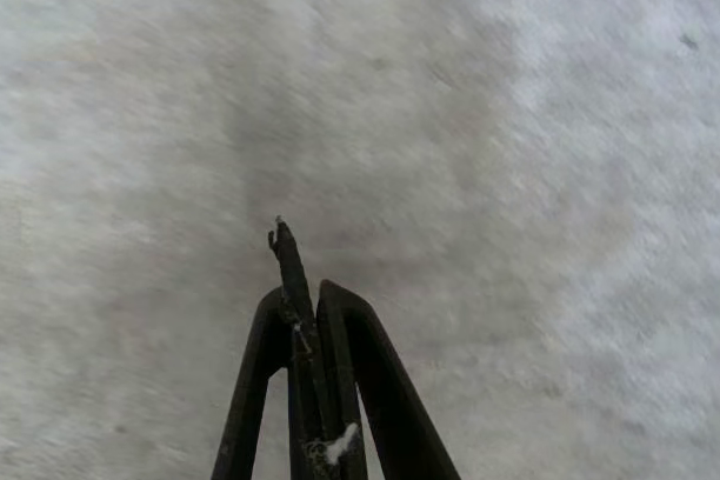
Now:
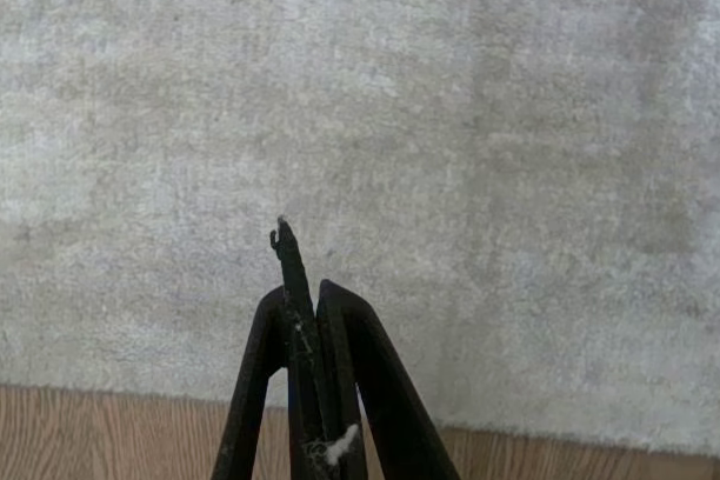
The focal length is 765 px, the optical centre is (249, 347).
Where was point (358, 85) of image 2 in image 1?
[98, 236]
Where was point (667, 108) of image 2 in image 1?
[491, 191]
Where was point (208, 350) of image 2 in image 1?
out of view
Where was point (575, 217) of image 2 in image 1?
[404, 327]
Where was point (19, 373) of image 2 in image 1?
out of view
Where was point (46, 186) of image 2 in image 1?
out of view
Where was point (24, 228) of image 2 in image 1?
out of view
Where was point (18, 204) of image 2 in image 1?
out of view
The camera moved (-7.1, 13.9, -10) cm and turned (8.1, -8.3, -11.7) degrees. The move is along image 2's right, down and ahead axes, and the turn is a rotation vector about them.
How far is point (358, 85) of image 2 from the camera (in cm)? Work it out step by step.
In image 1: (98, 236)
Lens distortion: small
With the camera's turn undone = (98, 236) rotated by (-8.1, 8.3, 11.7) degrees = (225, 329)
Parallax in y = 329 − 85 = 244 px
Pixels from centre = 329 − 347 = -18 px
Depth = (focal length × move down − pixels from centre × move ahead) / parallax = (765 × 13.9 − (-18) × (-10)) / 244 = (10633.5 − 180) / 244 = 10453.5 / 244 = 42.8 cm
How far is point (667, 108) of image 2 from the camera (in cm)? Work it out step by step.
In image 1: (491, 191)
Lens distortion: small
With the camera's turn undone = (491, 191) rotated by (-8.1, 8.3, 11.7) degrees = (632, 361)
Parallax in y = 361 − 108 = 253 px
Pixels from centre = 361 − 347 = 14 px
Depth = (focal length × move down − pixels from centre × move ahead) / parallax = (765 × 13.9 − 14 × (-10)) / 253 = (10633.5 − (-140)) / 253 = 10773.5 / 253 = 42.6 cm
